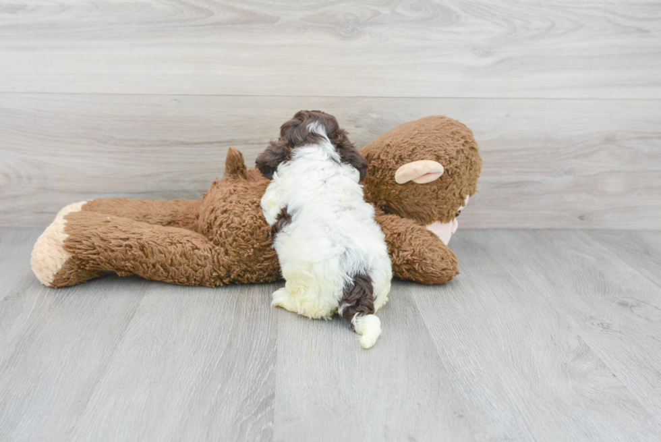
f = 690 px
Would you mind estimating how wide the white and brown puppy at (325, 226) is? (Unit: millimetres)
about 117 millimetres

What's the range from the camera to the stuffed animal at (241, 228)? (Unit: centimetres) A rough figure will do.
about 82 centimetres

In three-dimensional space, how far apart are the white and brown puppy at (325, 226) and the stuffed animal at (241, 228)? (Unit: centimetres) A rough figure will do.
about 12 centimetres

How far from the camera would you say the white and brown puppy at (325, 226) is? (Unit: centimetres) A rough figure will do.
about 77 centimetres

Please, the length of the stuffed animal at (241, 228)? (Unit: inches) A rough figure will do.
about 22 inches

